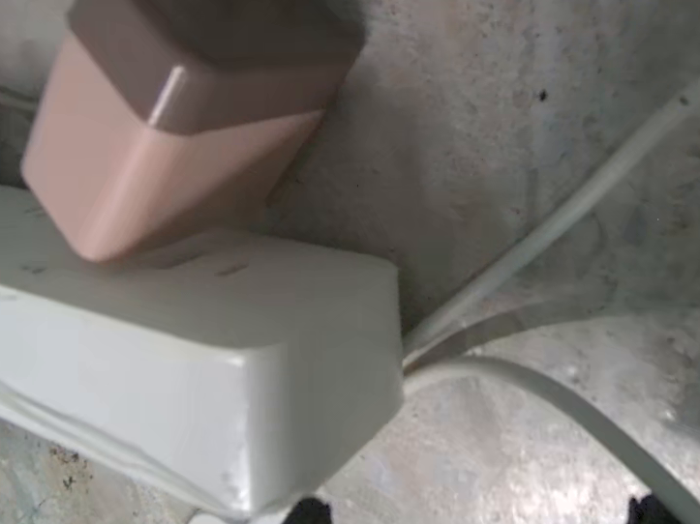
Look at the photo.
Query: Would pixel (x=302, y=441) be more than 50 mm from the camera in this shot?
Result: Yes
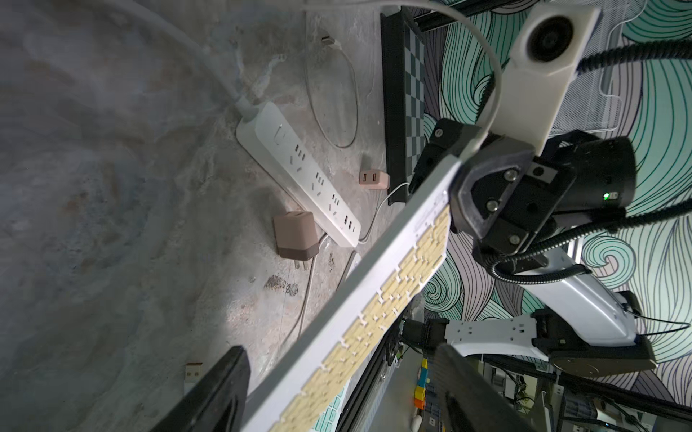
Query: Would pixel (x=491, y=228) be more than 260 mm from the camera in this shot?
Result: No
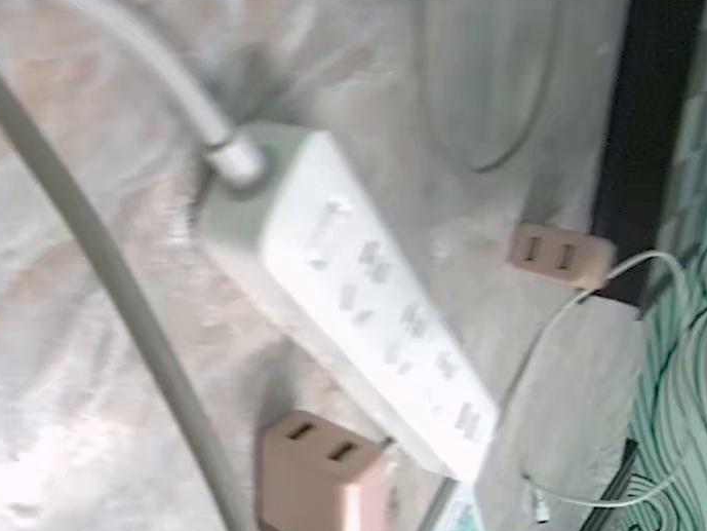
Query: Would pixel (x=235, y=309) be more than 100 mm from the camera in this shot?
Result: Yes
